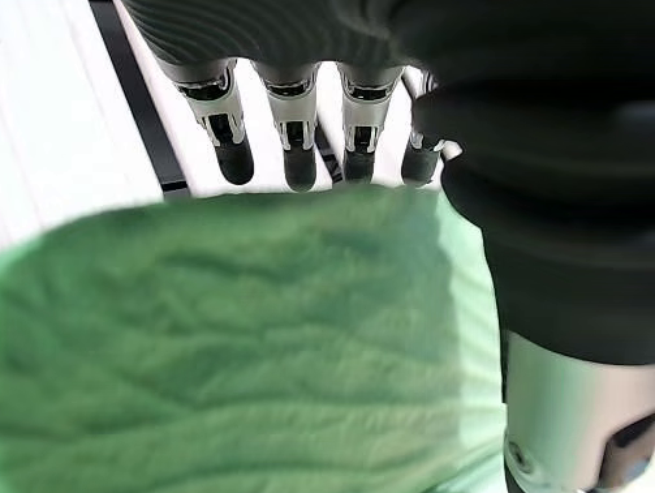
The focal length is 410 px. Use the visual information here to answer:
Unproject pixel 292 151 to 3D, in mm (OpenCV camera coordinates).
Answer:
(-12, -33, 148)

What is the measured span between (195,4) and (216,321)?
0.08 meters

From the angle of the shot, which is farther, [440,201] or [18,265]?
[440,201]

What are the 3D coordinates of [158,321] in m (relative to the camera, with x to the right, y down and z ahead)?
(-0.048, 0.022, 0.116)

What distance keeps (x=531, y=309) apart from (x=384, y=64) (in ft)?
0.22

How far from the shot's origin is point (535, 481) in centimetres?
7.6

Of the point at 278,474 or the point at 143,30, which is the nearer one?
the point at 143,30

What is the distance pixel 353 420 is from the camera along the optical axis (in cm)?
12.7

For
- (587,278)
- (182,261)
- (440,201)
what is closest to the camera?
(587,278)

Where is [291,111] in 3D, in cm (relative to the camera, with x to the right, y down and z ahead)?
(-1.2, -4.3, 13.4)

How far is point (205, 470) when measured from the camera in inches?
4.21

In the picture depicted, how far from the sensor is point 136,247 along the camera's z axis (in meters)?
0.12

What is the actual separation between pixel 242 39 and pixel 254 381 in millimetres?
90

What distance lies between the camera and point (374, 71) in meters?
0.11

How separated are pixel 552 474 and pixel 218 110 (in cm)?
12.0

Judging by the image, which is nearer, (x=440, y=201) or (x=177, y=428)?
(x=177, y=428)

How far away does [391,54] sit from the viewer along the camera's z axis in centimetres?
8.3

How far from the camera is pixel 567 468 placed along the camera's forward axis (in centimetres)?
7.0

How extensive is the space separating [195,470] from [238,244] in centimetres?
6.7

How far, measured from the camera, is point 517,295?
61mm

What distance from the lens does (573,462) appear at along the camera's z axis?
69 mm

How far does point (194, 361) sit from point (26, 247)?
61mm

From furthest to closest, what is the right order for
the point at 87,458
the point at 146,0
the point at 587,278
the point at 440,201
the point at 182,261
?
1. the point at 440,201
2. the point at 182,261
3. the point at 87,458
4. the point at 146,0
5. the point at 587,278
